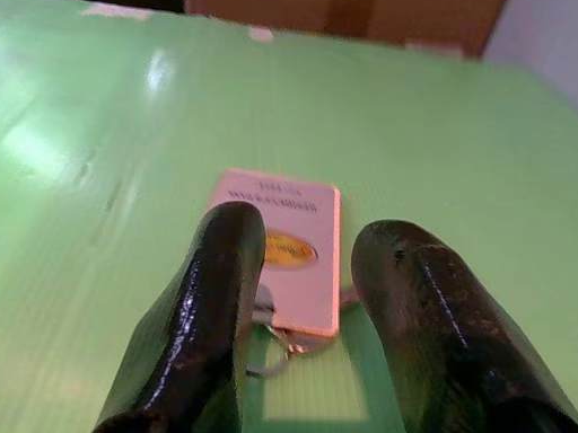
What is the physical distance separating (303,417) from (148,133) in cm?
17.8

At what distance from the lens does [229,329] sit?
0.06 meters

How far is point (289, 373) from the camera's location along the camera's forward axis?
0.14 m

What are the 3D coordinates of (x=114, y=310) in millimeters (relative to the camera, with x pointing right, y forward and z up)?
(-57, 149, -31)

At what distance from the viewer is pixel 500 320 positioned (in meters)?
0.06

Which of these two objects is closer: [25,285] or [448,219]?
[25,285]

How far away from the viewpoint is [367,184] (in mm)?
246

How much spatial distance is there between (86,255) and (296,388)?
9.0cm

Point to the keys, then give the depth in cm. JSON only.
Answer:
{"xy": [282, 246], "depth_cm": 17.5}

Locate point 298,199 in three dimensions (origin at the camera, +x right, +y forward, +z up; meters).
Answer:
(0.004, 0.206, 0.008)

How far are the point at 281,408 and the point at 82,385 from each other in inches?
2.21

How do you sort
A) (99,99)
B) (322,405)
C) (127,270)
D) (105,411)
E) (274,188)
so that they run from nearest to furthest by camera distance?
(105,411) < (322,405) < (127,270) < (274,188) < (99,99)

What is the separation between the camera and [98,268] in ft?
0.53

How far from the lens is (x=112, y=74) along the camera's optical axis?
30.9 cm

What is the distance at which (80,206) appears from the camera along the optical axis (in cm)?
18.9

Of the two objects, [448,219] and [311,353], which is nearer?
[311,353]

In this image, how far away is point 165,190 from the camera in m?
0.21
